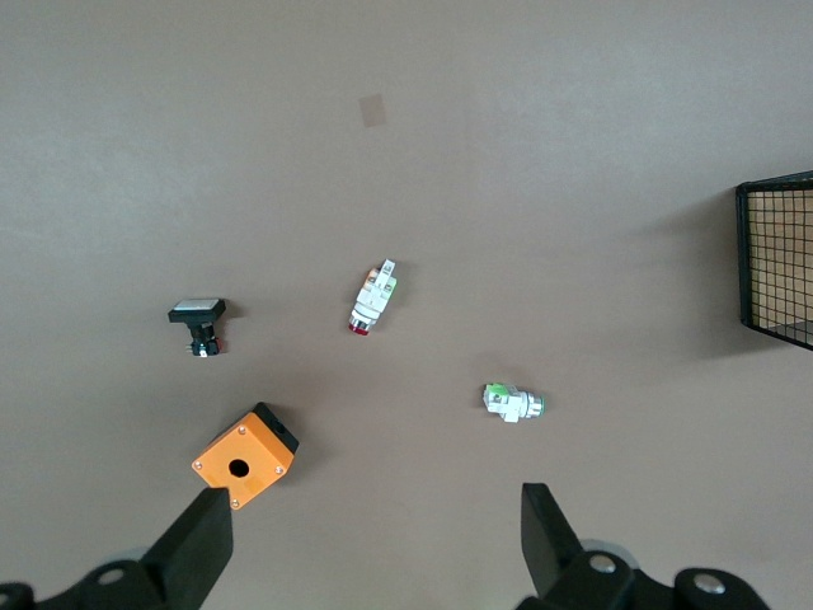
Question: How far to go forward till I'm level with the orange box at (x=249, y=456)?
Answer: 13.4 inches

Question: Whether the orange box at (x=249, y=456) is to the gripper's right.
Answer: no

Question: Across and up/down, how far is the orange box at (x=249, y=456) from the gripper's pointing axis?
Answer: left by 6.2 inches; down by 4.8 inches

